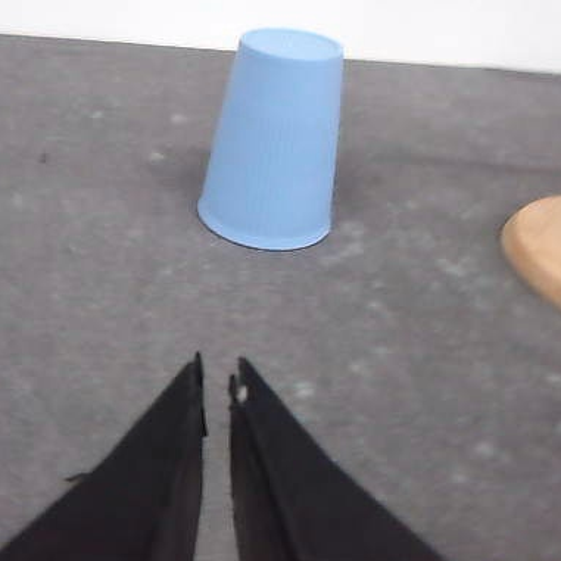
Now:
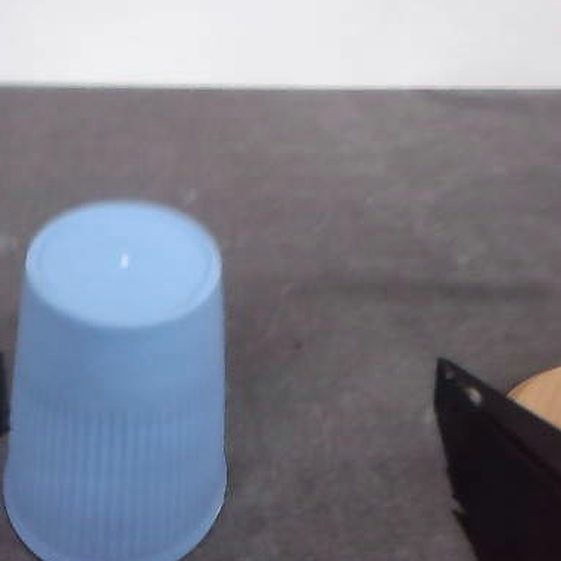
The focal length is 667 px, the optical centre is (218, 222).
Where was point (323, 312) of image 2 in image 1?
[396, 167]
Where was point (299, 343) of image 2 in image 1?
[379, 178]
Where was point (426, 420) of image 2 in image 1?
[463, 217]
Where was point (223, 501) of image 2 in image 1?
[329, 231]
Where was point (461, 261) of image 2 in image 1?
[500, 153]
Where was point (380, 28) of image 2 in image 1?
[449, 15]
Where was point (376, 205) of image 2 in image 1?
[438, 123]
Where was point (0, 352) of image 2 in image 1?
[185, 162]
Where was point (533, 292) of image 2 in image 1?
[552, 172]
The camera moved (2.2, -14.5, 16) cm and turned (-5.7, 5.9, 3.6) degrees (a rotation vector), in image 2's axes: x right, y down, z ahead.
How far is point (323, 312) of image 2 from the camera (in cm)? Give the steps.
Same point in image 1: (396, 167)
Lens distortion: small
Corrected for the turn = (396, 167) rotated by (5.7, -5.9, -3.6) degrees = (320, 92)
Shift in y = 92 - 312 = -220 px
Pixels from centre = 92 - 222 = -130 px
Depth = (focal length * move down - pixels from centre * move ahead) / shift = (667 * (-14.5) - (-130) * 16) / (-220) = (-9671.5 - (-2080)) / (-220) = -7591.5 / (-220) = 34.5 cm
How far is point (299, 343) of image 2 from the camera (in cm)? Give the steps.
Same point in image 1: (379, 178)
Lens distortion: small
Corrected for the turn = (379, 178) rotated by (5.7, -5.9, -3.6) degrees = (304, 104)
Shift in y = 104 - 343 = -239 px
Pixels from centre = 104 - 222 = -118 px
Depth = (focal length * move down - pixels from centre * move ahead) / shift = (667 * (-14.5) - (-118) * 16) / (-239) = (-9671.5 - (-1888)) / (-239) = -7783.5 / (-239) = 32.6 cm
